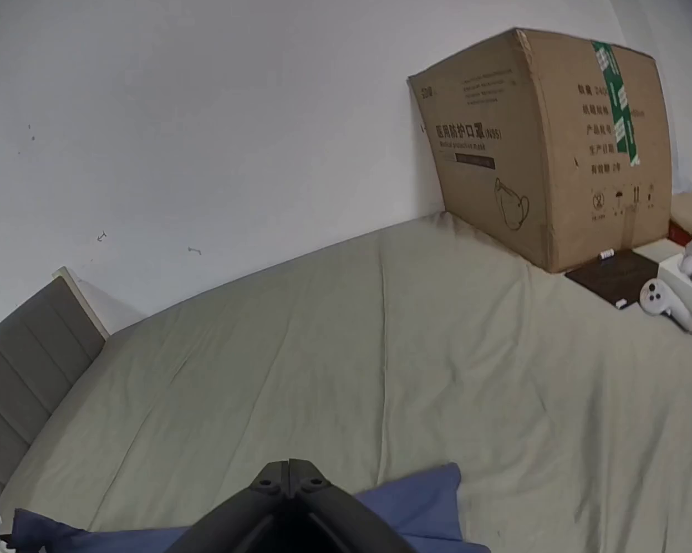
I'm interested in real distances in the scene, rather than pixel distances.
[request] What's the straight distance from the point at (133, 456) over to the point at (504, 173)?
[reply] Approx. 100.3 cm.
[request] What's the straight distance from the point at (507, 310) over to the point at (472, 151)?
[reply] Approx. 48.5 cm.
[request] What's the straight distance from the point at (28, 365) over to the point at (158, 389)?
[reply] Approx. 59.4 cm.
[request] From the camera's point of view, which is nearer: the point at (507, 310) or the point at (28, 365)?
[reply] The point at (507, 310).
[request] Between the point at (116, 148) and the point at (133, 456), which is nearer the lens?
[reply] The point at (133, 456).
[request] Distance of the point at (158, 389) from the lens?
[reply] Approx. 60.8 cm.
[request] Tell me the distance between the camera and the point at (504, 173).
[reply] Approx. 69.0 cm.
